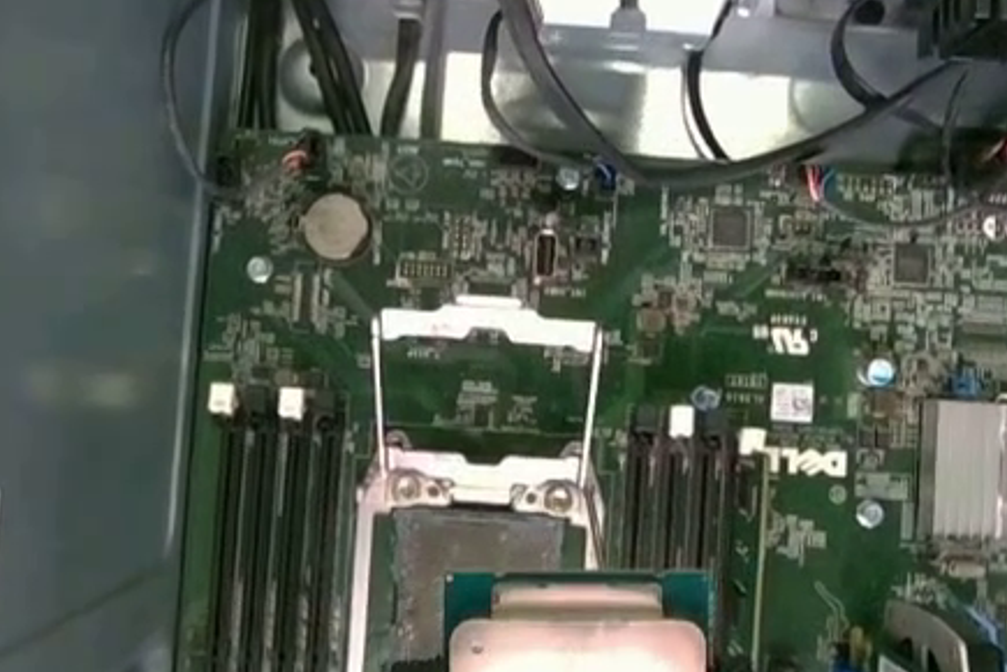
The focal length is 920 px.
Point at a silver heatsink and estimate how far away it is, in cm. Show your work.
Pixel: (998, 462)
Edges: (995, 542), (1004, 401)
Size in the image = sqrt((1004 - 995)^2 + (542 - 401)^2) = 141 px
Physical size ≈ 4.2 cm
Distance from the camera = focal length * physical size / size in the image = 920 * 4.2 / 141 = 27.4 cm
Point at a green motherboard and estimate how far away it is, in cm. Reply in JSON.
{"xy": [772, 388], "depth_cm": 28.6}
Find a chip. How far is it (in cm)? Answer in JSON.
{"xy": [730, 230], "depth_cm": 28.9}
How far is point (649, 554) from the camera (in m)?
0.279
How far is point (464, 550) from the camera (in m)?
0.278
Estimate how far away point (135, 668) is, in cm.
25.8
